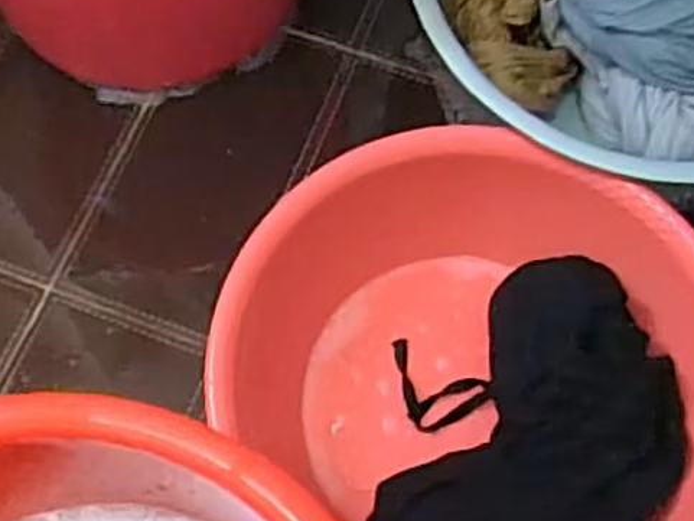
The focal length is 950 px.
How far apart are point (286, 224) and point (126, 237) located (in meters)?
0.377

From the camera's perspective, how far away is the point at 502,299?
28.47 inches

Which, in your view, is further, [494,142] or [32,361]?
[32,361]

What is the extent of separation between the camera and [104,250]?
97.8 centimetres

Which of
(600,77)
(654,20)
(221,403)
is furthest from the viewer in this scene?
(600,77)

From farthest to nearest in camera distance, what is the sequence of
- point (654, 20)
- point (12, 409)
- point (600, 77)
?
point (600, 77) > point (654, 20) > point (12, 409)

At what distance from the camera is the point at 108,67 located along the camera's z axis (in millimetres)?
800

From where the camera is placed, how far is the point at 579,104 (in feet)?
2.708

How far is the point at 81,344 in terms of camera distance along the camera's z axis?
774mm

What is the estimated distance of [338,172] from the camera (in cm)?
67.4

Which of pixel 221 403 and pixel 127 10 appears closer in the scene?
pixel 221 403

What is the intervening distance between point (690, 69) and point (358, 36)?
1.022ft

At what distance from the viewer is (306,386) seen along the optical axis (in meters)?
0.754

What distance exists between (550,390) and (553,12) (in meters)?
0.303

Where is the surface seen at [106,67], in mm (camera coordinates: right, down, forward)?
(-204, -164, 799)

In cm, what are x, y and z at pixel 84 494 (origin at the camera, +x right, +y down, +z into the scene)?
(-15.6, 13.8, 57.8)

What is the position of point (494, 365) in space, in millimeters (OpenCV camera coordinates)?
(111, 79, 724)

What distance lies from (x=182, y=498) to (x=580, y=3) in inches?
18.07

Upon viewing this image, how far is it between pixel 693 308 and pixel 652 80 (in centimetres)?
19.0

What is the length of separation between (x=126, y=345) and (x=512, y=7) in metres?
0.414

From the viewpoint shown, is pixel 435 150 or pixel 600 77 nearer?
pixel 435 150

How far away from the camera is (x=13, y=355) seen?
2.510ft

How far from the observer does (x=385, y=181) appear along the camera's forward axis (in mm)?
691
